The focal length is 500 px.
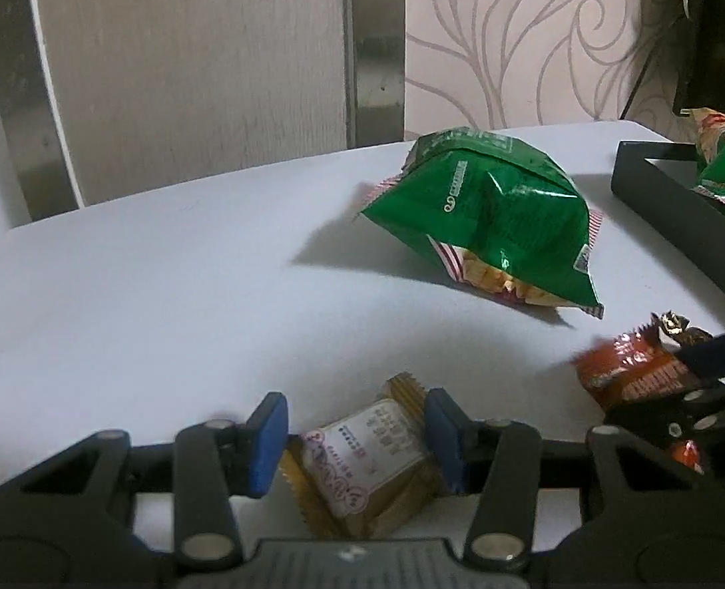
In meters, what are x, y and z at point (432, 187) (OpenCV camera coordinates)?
(0.033, -0.051, 0.231)

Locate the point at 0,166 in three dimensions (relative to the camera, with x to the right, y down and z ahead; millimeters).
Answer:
(-376, -132, 399)

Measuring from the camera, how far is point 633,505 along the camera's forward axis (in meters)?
0.062

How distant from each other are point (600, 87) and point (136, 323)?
2.209 feet

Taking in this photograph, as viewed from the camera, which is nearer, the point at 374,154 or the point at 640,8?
the point at 374,154

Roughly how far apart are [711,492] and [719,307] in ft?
0.782

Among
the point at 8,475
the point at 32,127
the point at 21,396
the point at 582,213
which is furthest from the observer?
the point at 32,127

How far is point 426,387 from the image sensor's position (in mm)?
204

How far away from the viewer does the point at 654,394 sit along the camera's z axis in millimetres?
152

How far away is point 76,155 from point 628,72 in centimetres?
73.4

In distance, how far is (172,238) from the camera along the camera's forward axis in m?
0.297

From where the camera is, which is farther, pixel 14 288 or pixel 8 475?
pixel 14 288

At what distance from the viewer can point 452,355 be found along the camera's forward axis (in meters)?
0.218

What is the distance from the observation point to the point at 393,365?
0.214 metres

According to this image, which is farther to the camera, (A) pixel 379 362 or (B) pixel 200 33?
(B) pixel 200 33

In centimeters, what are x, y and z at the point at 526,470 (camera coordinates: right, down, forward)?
(3.0, 3.3, 8.4)

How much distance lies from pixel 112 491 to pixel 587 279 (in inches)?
8.30

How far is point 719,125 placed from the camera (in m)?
0.296

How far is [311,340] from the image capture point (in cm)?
22.6

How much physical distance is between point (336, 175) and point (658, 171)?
0.776ft

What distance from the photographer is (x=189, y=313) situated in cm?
24.1

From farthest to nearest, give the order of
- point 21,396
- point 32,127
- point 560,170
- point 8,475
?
point 32,127
point 560,170
point 21,396
point 8,475

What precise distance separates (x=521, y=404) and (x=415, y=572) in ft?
0.504
